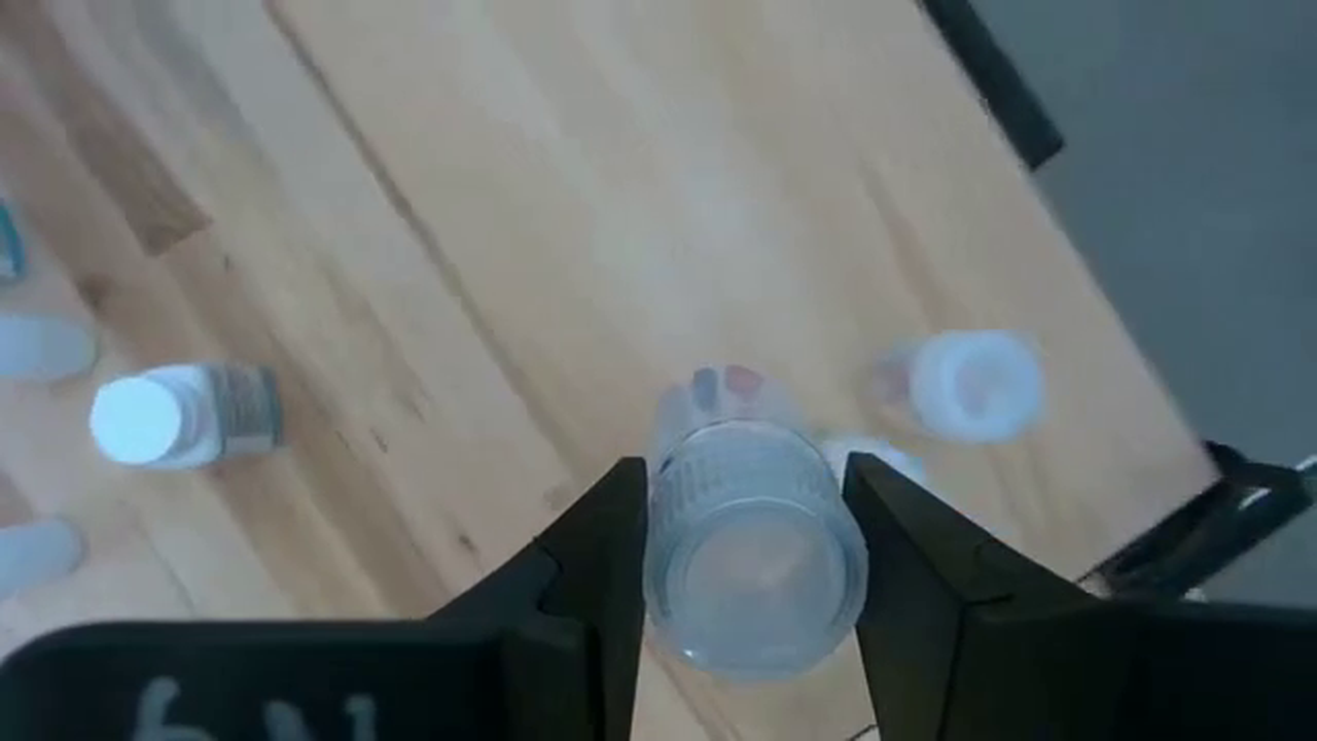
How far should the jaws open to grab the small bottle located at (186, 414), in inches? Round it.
2 in.
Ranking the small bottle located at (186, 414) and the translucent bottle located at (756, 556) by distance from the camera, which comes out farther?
The small bottle.
